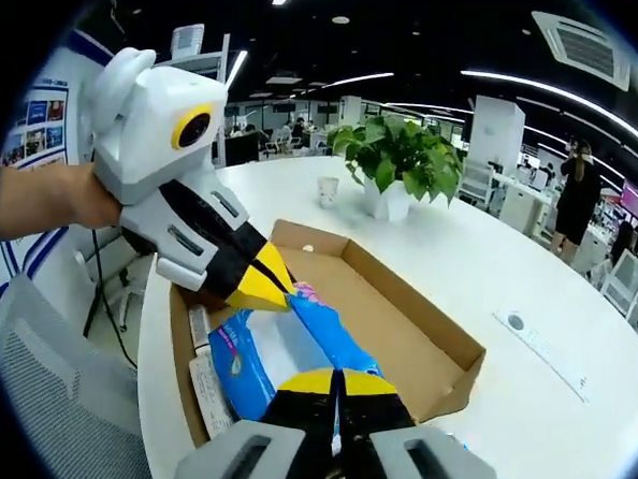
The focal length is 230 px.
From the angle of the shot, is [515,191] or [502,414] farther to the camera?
[515,191]

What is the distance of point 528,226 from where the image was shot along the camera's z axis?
198.5 cm

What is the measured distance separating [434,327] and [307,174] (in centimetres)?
100.3

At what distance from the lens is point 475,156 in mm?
4070

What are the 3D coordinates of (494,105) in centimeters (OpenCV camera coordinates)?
(375.9, -316.2, 326.3)

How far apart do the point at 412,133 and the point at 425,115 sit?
6.28 m

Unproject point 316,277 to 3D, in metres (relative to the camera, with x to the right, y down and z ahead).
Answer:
(-0.004, 0.053, 0.311)

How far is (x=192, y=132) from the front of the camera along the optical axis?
0.10 m

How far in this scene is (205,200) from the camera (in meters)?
0.14

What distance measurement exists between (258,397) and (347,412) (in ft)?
0.24

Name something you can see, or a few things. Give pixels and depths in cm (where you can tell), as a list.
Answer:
- white table (488, 255): 49.4 cm
- grey chair (58, 405)
- paper cup (327, 190): 70.3 cm
- potted plant (396, 158): 50.5 cm
- round cable port (517, 320)
- soft blue plastic pack (251, 357): 12.4 cm

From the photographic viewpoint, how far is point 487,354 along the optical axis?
0.779ft

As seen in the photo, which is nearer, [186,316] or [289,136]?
[186,316]

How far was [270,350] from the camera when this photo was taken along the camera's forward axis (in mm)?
133

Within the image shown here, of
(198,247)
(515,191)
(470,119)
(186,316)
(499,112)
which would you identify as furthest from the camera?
(470,119)

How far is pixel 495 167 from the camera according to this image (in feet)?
12.07

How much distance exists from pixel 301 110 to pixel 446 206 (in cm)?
631.6

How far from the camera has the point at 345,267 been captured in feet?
1.25
